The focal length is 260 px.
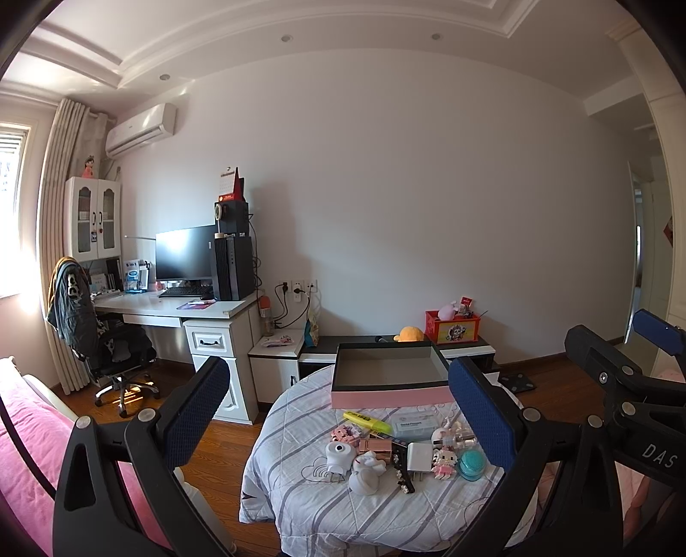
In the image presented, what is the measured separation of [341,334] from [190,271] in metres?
1.143

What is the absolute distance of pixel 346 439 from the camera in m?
0.403

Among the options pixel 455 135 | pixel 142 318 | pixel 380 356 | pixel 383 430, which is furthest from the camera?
pixel 455 135

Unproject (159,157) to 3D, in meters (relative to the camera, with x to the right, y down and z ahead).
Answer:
(-1.509, -1.056, 1.689)

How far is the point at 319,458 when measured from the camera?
1.241ft

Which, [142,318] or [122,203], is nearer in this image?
[142,318]

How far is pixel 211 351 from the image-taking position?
1282mm

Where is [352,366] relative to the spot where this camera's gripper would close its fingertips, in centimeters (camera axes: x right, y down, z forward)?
(4.4, 20.2, 58.5)

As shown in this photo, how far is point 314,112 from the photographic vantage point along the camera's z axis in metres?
1.592

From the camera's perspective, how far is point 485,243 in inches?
64.96

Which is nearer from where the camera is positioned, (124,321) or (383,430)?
(383,430)

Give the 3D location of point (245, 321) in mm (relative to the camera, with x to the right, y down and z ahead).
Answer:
(-523, 225, 1441)

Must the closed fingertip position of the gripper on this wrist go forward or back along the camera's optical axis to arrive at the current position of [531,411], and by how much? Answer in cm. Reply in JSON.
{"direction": "back", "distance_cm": 6.8}

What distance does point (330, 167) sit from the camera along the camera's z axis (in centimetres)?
164.6

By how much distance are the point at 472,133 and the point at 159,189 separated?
2500 millimetres

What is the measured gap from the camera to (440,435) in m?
0.367

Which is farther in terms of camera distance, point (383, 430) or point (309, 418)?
point (309, 418)

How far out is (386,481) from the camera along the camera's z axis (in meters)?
0.317

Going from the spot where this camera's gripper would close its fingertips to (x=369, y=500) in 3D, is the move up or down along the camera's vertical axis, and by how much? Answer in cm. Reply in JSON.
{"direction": "down", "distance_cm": 28.2}

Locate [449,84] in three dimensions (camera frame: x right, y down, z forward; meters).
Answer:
(0.877, -1.534, 1.485)

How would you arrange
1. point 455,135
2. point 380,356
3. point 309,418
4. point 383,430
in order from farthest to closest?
point 455,135, point 380,356, point 309,418, point 383,430

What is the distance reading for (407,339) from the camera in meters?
1.459

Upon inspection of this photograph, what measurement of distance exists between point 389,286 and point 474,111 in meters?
1.536

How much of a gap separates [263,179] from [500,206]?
67.04 inches

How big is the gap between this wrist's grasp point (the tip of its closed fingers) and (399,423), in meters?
0.390

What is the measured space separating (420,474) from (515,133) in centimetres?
230.5

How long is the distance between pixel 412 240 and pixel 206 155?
64.63 inches
